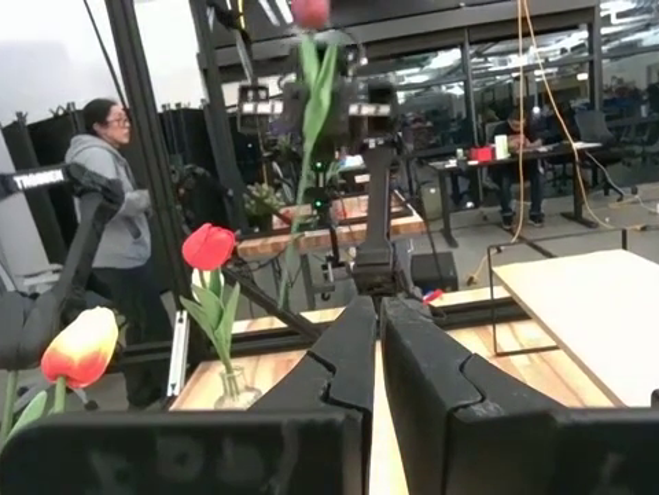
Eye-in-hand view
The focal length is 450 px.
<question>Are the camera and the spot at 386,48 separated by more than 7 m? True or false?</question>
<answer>false</answer>
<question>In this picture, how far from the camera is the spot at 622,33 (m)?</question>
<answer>4.10 m</answer>
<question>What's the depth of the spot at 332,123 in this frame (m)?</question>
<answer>0.50 m</answer>
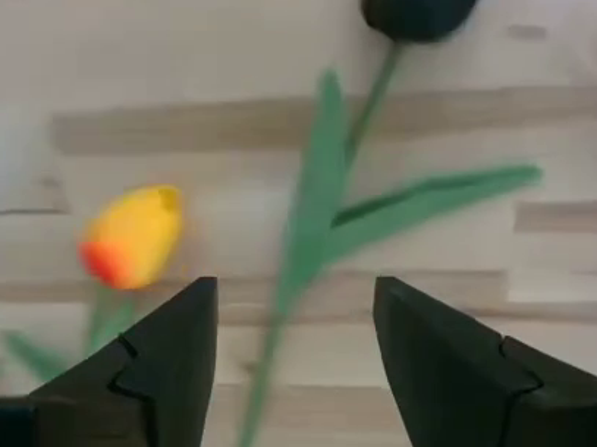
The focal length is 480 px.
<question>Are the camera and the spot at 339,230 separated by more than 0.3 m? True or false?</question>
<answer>false</answer>
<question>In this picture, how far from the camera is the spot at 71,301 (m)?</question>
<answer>0.21 m</answer>
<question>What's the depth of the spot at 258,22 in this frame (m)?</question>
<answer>0.17 m</answer>
